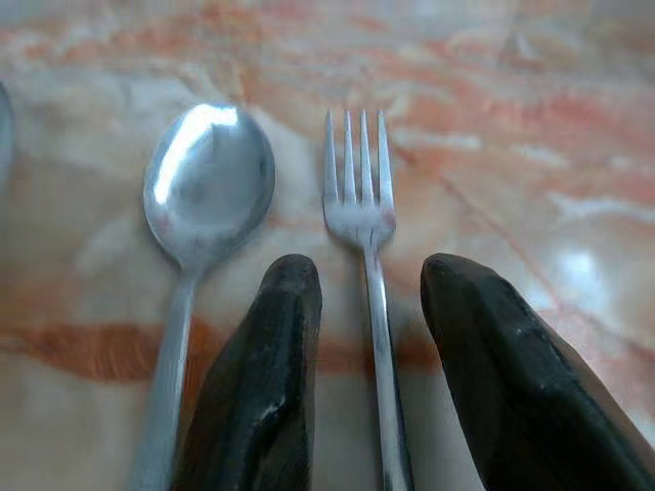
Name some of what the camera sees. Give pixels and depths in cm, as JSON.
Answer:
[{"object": "fork", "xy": [359, 195], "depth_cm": 13.8}, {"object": "spoon", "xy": [207, 181], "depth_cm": 13.9}]

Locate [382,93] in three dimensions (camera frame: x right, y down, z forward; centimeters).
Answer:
(2.5, -6.9, 18.9)

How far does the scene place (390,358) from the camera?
0.101 metres

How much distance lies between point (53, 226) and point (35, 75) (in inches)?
4.31

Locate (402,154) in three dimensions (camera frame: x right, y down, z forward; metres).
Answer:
(0.028, -0.033, 0.157)

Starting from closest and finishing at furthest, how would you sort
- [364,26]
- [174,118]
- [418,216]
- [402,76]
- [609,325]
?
[609,325]
[418,216]
[174,118]
[402,76]
[364,26]

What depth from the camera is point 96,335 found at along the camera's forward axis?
0.105 metres

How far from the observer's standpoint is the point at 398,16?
0.828ft

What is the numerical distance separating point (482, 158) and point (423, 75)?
0.068 metres

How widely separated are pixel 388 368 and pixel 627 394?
0.058 meters

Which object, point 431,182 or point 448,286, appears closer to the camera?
point 448,286

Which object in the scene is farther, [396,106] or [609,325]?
[396,106]

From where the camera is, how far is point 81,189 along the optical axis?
13.7 centimetres

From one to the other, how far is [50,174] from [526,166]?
172 mm

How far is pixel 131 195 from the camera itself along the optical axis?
0.134 meters

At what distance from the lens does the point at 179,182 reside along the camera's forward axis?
0.454ft

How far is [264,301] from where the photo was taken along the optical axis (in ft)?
0.247

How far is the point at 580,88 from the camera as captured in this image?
19.9cm
